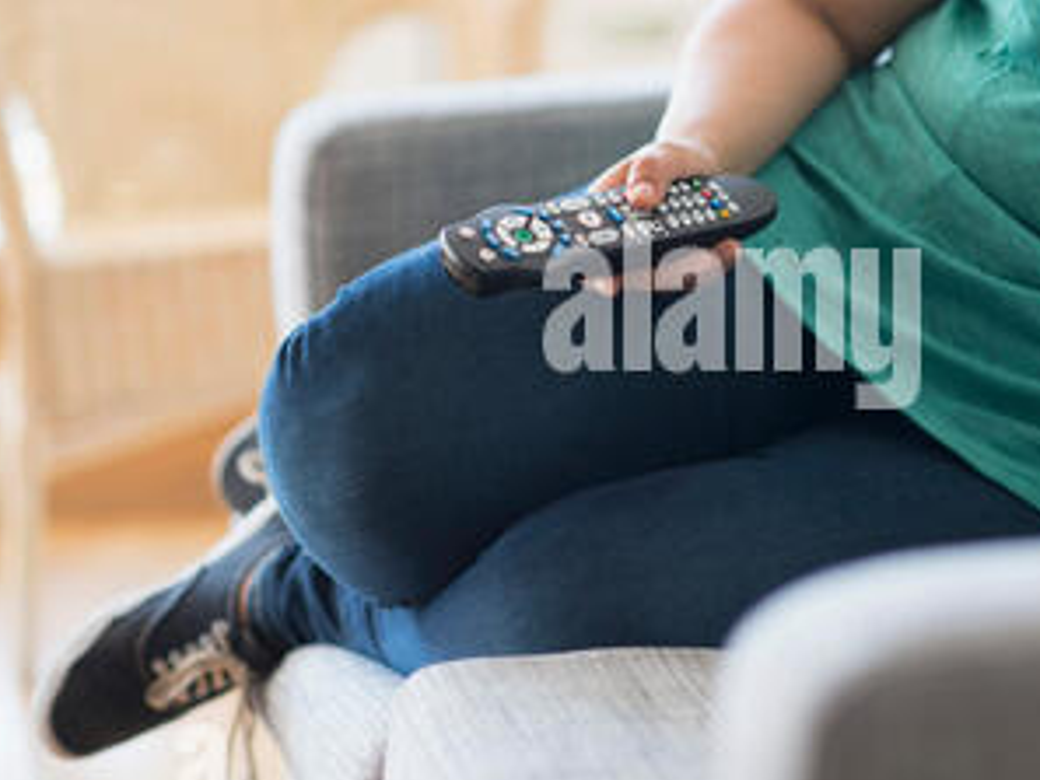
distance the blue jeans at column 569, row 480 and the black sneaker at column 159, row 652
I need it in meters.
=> 0.35 metres
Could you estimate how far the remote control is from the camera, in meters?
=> 1.50 metres
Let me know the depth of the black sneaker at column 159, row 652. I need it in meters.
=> 1.70 metres
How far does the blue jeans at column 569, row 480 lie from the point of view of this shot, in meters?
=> 1.53 metres
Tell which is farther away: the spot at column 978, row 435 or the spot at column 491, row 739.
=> the spot at column 978, row 435
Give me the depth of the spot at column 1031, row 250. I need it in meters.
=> 1.58 metres
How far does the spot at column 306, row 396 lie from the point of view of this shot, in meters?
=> 1.48 metres
